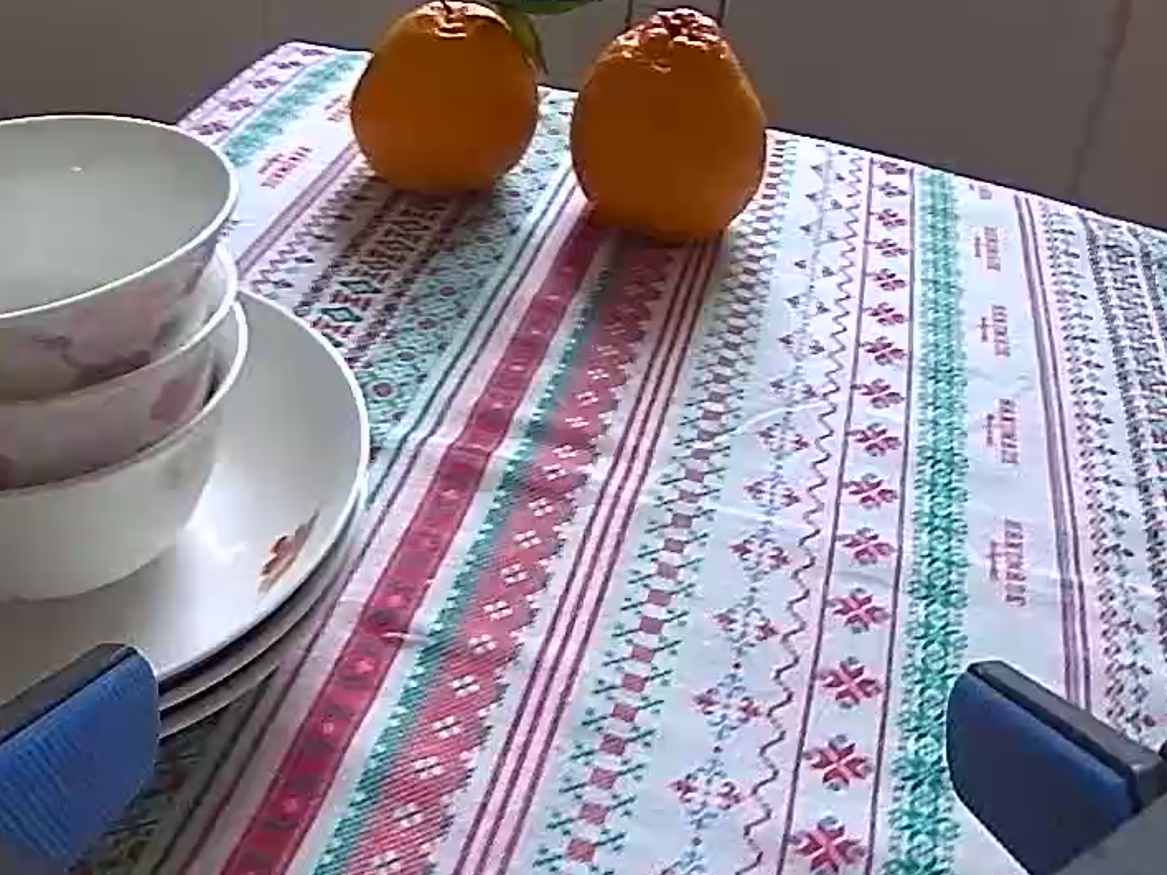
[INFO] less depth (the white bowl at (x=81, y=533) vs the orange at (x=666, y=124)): white bowl
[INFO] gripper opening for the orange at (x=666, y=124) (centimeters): 7.8
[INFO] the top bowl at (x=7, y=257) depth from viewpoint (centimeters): 29.0
